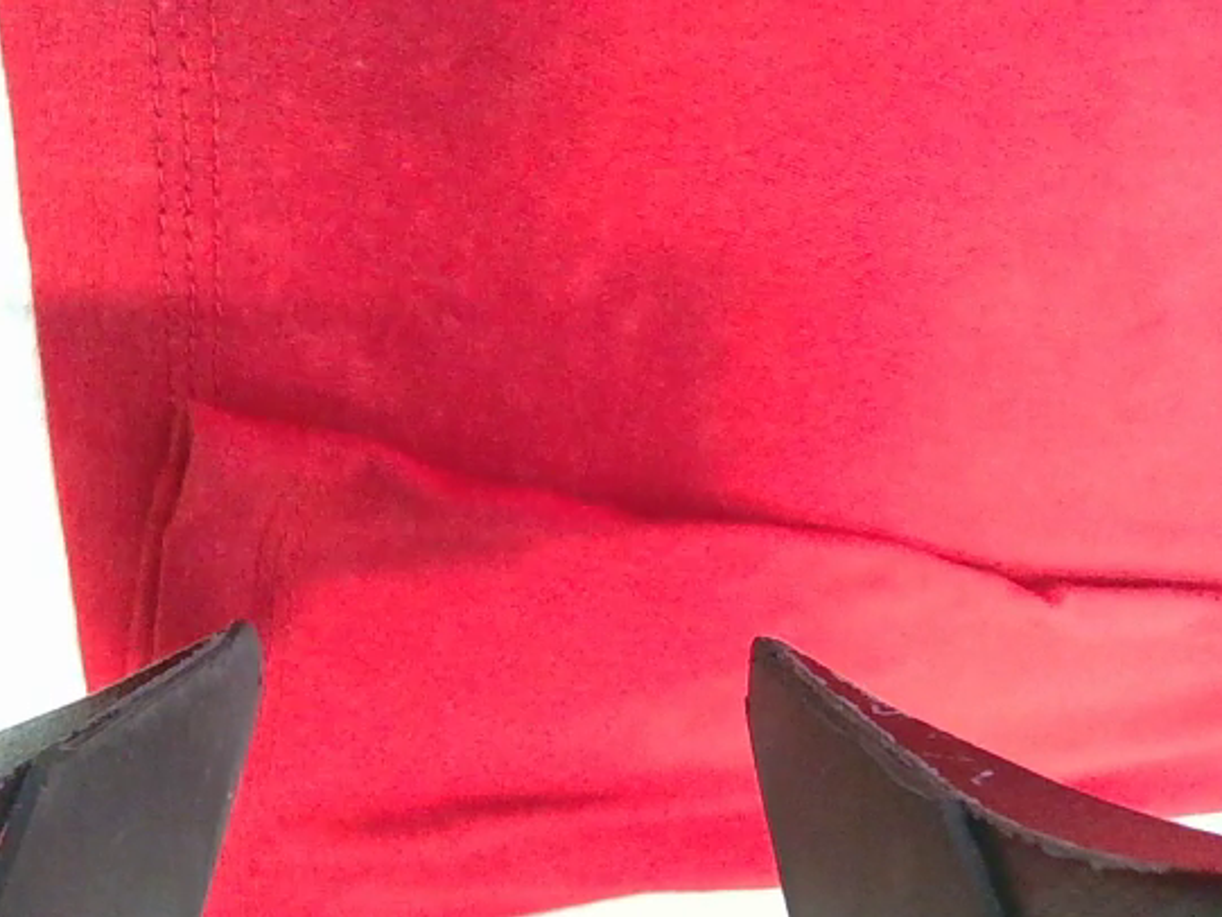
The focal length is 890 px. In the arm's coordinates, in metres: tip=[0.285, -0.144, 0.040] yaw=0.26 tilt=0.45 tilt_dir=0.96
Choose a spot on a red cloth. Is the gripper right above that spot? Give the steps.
Red cloth: at (891, 281)
Going straight down, the gripper lands at: (456, 565)
Error right in the picture ≈ 0.087 m
Error up in the picture ≈ 0.047 m
Picture right, in the arm's axes = (cos(yaw), sin(yaw)) = (cos(0.26), sin(0.26)) = (0.966, 0.257)
Picture up, in the arm's axes = (-sin(yaw), cos(yaw)) = (-0.257, 0.966)
Move = error right × picture right + error up × picture up = 0.087 × (0.966, 0.257) + 0.047 × (-0.257, 0.966) = (0.072, 0.068) m
New position = tip + move = (0.285, -0.144) + (0.072, 0.068) = (0.357, -0.076) m
Distance to move = √(0.072² + 0.068²) = 0.099 m
Lined up (within 0.02 m)? 0.099 ≥ 0.02, so no
